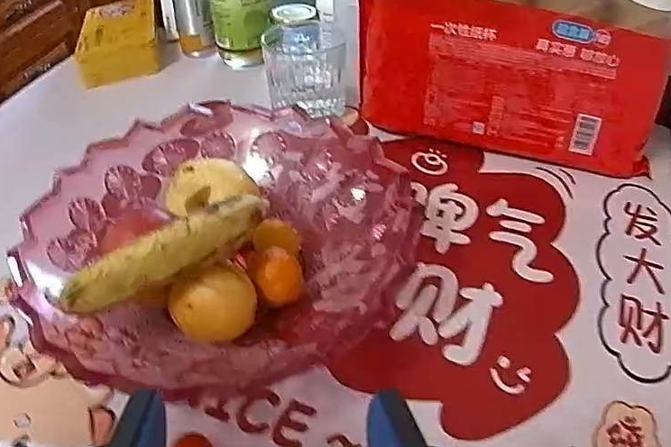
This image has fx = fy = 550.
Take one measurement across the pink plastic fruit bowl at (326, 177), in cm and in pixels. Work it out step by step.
Physical size ≈ 26.5 cm
Edges: (21, 311), (411, 187)
Size in the image = √((411 - 21)² + (311 - 187)²) = 409 px
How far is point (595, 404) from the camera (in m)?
0.30
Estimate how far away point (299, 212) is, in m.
0.43
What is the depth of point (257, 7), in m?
0.59
